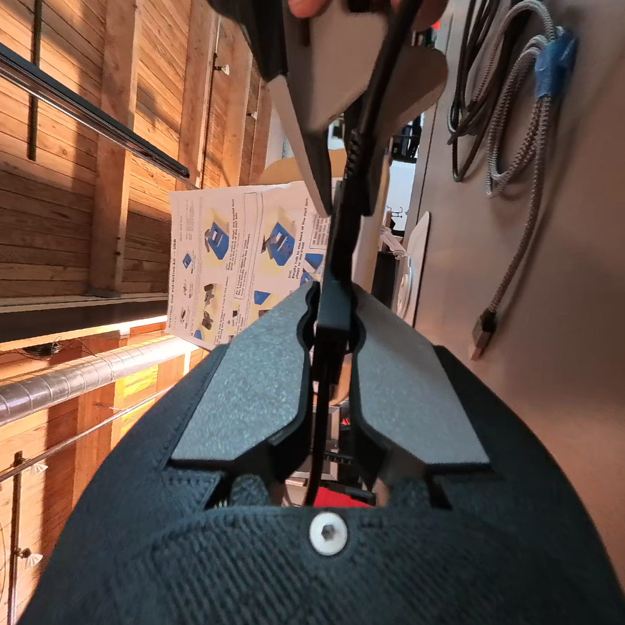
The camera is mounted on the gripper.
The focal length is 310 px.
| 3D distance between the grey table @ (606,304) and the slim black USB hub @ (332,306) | 88 mm |
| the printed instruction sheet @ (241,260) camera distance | 529 mm |
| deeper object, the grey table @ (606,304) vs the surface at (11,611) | the surface at (11,611) |
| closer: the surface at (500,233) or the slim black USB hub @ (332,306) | the slim black USB hub @ (332,306) |
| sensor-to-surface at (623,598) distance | 43 mm |
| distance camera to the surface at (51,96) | 2202 mm |
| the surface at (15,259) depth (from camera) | 2569 mm |
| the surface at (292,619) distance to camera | 42 mm |
